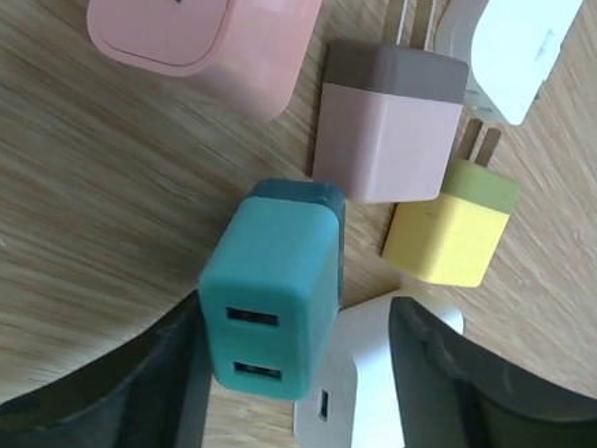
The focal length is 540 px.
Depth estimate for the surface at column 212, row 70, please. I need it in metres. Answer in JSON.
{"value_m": 0.097}
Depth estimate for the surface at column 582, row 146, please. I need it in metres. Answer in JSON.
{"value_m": 0.284}
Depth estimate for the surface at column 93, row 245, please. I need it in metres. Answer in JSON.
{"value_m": 0.133}
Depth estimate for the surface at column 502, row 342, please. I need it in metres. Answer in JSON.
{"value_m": 0.294}
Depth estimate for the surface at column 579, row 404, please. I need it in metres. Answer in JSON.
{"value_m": 0.070}
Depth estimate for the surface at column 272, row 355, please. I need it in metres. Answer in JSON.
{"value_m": 0.118}
